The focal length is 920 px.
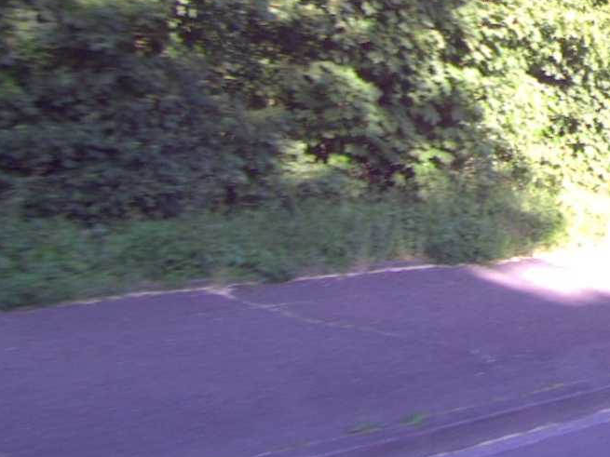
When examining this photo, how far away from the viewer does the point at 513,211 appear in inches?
380

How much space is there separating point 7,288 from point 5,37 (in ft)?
6.73

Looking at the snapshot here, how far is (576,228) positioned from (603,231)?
0.65 meters

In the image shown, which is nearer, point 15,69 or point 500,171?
point 15,69

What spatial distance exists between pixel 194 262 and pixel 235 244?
344mm

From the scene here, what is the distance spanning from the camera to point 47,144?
312 inches

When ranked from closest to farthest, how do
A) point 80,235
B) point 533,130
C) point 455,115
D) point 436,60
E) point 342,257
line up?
point 80,235 → point 342,257 → point 436,60 → point 455,115 → point 533,130

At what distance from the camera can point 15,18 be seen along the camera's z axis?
7650mm

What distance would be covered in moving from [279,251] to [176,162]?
1.19 m

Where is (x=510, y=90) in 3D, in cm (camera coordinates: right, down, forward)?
(258, -167, 1139)

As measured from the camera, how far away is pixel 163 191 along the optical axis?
352 inches

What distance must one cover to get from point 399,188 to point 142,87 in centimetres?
354

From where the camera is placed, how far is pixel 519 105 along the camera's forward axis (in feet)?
38.4

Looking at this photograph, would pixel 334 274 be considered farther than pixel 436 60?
No

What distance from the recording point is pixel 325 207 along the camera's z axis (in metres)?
9.26

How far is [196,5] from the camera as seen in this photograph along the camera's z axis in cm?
849

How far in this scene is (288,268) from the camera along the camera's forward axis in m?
7.92

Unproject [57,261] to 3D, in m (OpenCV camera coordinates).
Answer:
(-1.71, 0.20, 7.22)

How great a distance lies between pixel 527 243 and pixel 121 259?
13.0 feet

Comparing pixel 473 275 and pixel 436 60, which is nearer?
pixel 473 275

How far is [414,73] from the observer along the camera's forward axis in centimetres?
1008

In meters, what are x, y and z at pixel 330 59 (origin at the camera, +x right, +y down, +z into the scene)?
(0.27, -1.71, 9.79)

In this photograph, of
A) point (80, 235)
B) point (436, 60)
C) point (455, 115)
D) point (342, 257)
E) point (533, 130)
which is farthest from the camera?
point (533, 130)
